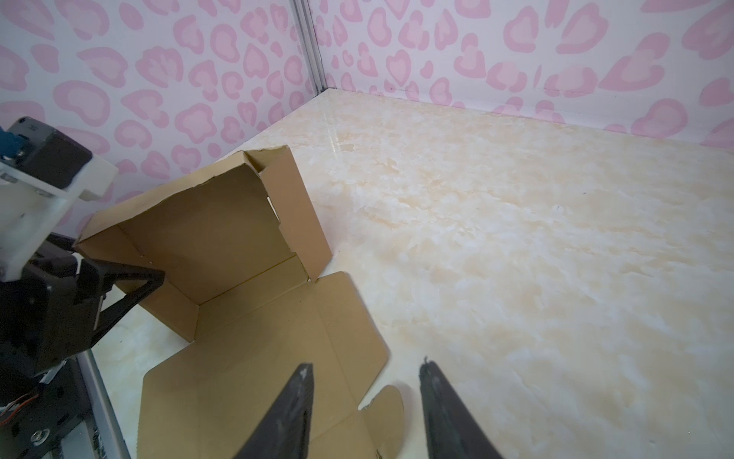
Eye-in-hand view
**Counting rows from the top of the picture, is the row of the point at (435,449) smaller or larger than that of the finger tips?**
The row number is larger for the point at (435,449).

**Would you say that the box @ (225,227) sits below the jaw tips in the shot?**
No.

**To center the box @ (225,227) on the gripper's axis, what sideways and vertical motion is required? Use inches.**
Go 6.6 inches left and 1.8 inches down.

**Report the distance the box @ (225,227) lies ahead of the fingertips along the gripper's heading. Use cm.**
21.2 centimeters along the approach axis.

